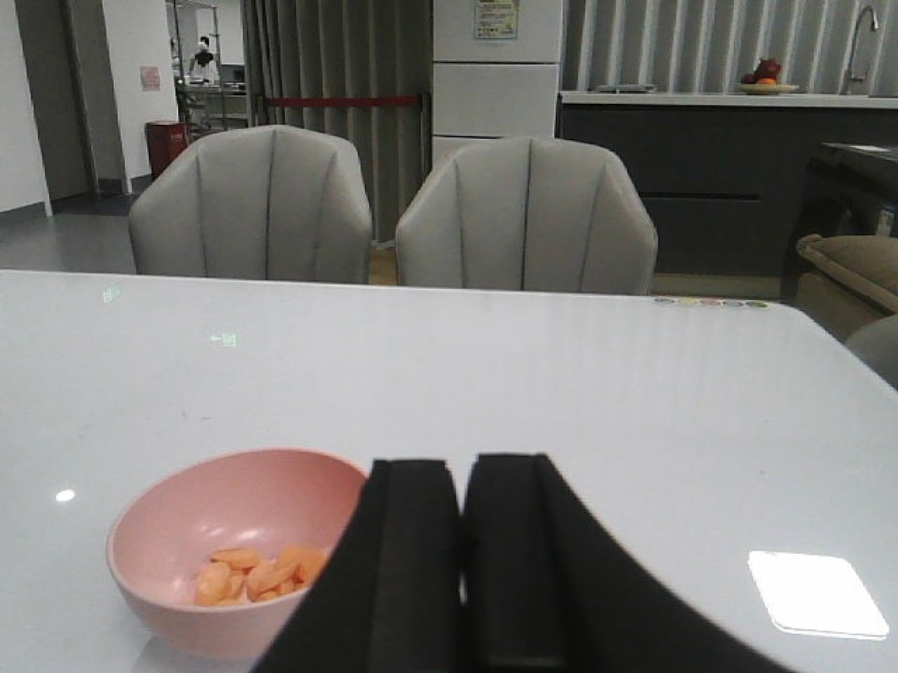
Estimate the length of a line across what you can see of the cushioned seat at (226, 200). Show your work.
Real span ≈ 44.1 cm
Opposite edges: (140, 197), (368, 206)
Span in the image = √((368 − 140)² + (206 − 197)²) = 228 px
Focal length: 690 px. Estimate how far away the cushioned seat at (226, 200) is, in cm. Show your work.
Distance from the camera = focal length × real span / span in the image = 690 × 44.1 / 228 = 133.5 cm
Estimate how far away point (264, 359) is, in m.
0.696
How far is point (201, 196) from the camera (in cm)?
139.6
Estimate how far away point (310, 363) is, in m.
0.686
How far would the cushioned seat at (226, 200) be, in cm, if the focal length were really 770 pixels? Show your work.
Distance from the camera = focal length × real span / span in the image = 770 × 44.1 / 228 = 148.9 cm
